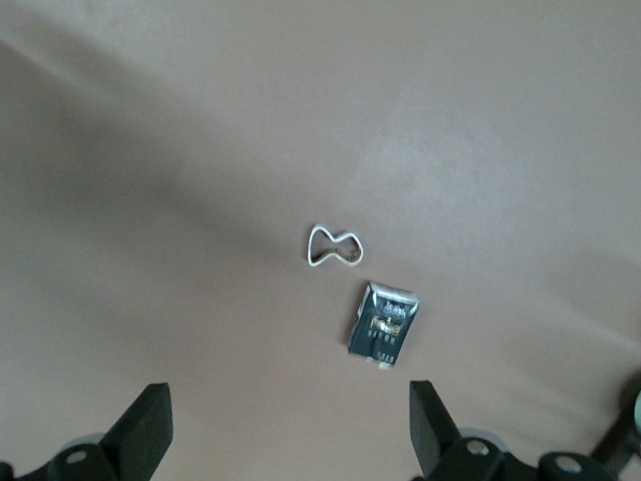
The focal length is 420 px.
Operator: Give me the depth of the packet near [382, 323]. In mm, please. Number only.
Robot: 415
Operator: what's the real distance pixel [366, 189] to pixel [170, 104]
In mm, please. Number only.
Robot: 212
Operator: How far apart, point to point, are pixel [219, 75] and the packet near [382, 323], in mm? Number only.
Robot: 290
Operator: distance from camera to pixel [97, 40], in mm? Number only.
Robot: 401
